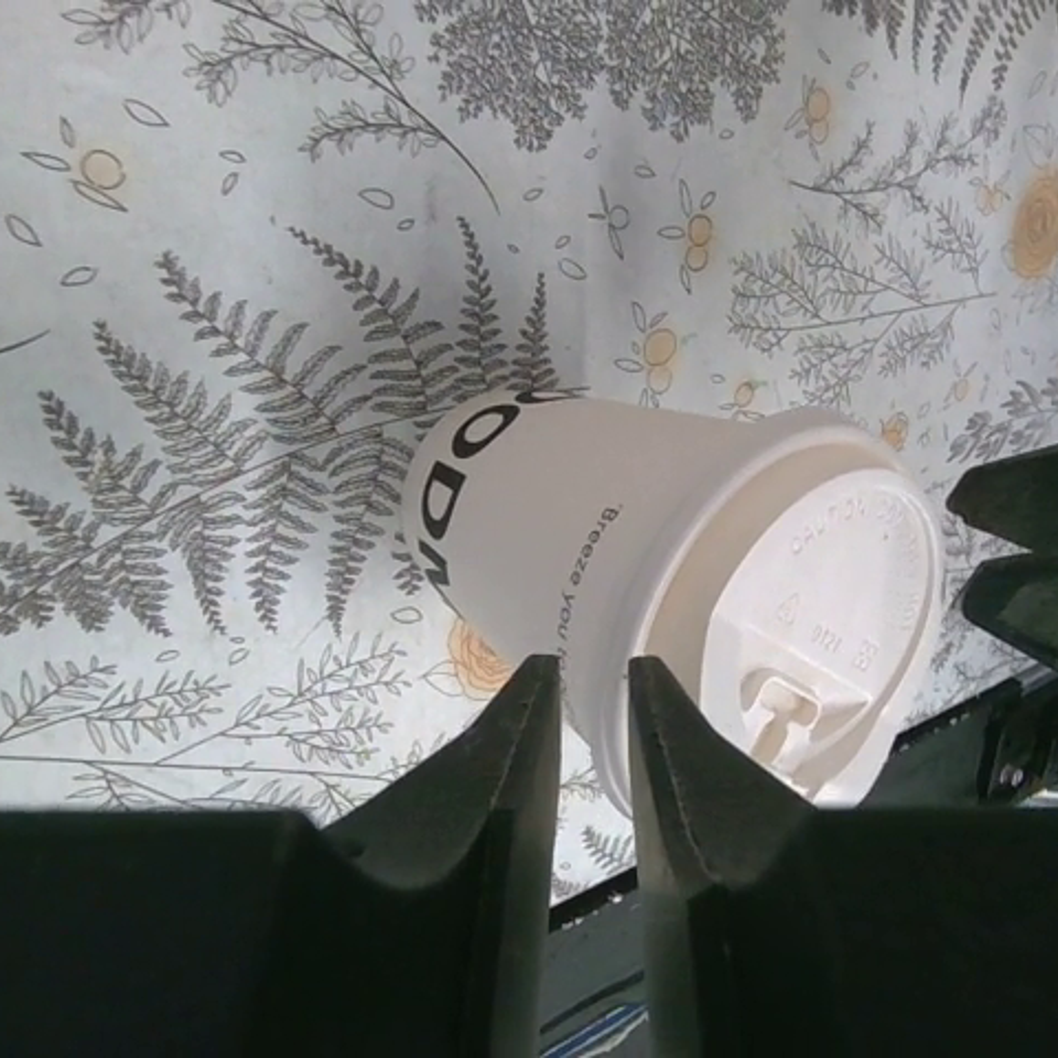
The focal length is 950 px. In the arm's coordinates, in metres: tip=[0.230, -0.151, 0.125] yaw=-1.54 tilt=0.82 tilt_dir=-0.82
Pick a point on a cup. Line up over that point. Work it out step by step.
Cup: at (629, 530)
Spot straight below the gripper: (308, 480)
Error right in the image ≈ 0.021 m
Error up in the image ≈ 0.010 m, after correcting for the viewing angle (in raw pixels, the point is below the landing spot)
Image right, in the arm's axes = (cos(yaw), sin(yaw)) = (cos(-1.54), sin(-1.54)) = (0.031, -1.000)
Image up, in the arm's axes = (-sin(yaw), cos(yaw)) = (1.000, 0.031)
Move = error right · image right + error up · image up = 0.021 · (0.031, -1.000) + 0.010 · (1.000, 0.031) = (0.011, -0.021) m
New position = tip + move = (0.230, -0.151) + (0.011, -0.021) = (0.241, -0.172) m
Distance to move = √(0.011² + (-0.021)²) = 0.024 m
Lined up already (within 0.02 m)? 0.024 ≥ 0.02, so no
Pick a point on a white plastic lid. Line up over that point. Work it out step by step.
White plastic lid: at (829, 605)
Spot straight below the gripper: (308, 480)
Error right in the image ≈ 0.055 m
Error up in the image ≈ -0.007 m
Image right, in the arm's axes = (cos(yaw), sin(yaw)) = (cos(-1.54), sin(-1.54)) = (0.031, -1.000)
Image up, in the arm's axes = (-sin(yaw), cos(yaw)) = (1.000, 0.031)
Move = error right · image right + error up · image up = 0.055 · (0.031, -1.000) + (-0.007) · (1.000, 0.031) = (-0.005, -0.055) m
New position = tip + move = (0.230, -0.151) + (-0.005, -0.055) = (0.225, -0.206) m
Distance to move = √((-0.005)² + (-0.055)²) = 0.055 m
Lined up already (within 0.02 m)? 0.055 ≥ 0.02, so no
